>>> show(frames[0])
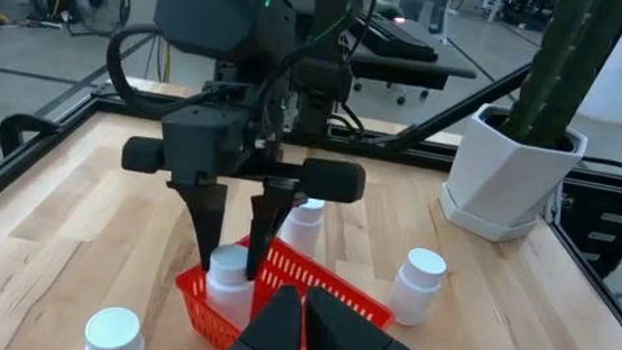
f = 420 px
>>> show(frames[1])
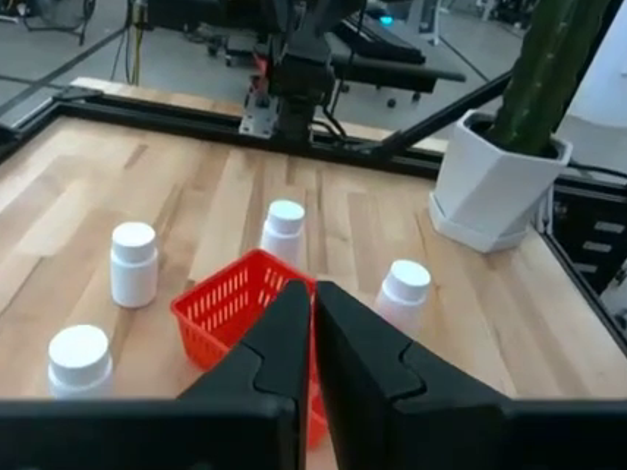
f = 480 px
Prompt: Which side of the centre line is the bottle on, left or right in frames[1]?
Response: Left.

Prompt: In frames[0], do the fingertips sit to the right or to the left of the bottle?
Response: Right.

